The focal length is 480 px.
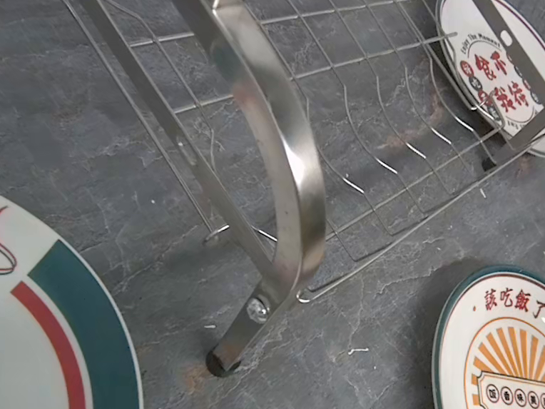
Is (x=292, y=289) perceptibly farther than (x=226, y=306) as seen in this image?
No

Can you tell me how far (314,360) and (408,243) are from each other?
121 millimetres

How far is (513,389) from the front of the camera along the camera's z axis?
0.313 metres

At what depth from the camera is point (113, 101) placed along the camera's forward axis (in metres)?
0.306

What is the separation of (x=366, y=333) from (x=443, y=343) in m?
0.053

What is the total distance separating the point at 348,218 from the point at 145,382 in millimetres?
166

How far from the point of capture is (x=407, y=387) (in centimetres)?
28.5

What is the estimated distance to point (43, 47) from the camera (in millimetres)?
305

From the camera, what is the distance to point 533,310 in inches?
13.73

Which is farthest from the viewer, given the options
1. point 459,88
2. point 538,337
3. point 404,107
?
point 459,88

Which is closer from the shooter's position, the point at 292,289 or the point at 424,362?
the point at 292,289

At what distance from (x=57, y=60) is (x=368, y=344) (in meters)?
0.231

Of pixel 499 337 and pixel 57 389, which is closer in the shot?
pixel 57 389

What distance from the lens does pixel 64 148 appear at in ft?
0.921

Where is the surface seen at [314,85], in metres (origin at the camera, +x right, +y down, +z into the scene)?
(0.035, -0.081, 0.381)

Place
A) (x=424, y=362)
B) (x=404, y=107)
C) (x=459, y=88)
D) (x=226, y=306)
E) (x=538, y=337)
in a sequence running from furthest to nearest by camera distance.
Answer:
(x=459, y=88) → (x=404, y=107) → (x=538, y=337) → (x=424, y=362) → (x=226, y=306)

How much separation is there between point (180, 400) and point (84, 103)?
0.161 meters

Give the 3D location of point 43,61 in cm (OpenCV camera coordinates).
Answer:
(-11.7, -6.7, 30.1)

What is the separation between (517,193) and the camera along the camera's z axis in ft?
1.412

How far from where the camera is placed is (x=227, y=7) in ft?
0.473

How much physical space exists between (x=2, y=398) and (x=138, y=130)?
0.492 feet

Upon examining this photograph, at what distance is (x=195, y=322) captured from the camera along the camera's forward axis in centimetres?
25.8

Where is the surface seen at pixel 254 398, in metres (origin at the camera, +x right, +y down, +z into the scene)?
(-0.009, 0.096, 0.248)
